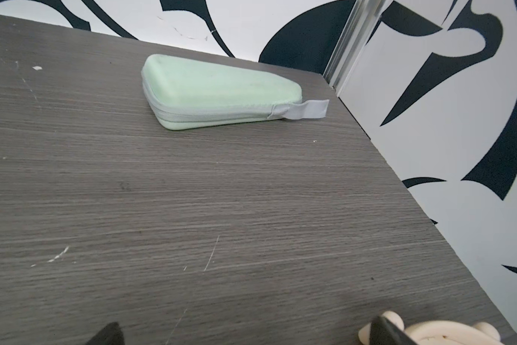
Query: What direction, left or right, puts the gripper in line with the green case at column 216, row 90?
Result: I'm going with left.
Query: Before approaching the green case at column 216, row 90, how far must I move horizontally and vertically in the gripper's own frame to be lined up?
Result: It's 3.3 cm to the left and 5.1 cm up.
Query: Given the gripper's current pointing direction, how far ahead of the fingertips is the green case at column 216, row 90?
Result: About 18.6 cm along the axis.
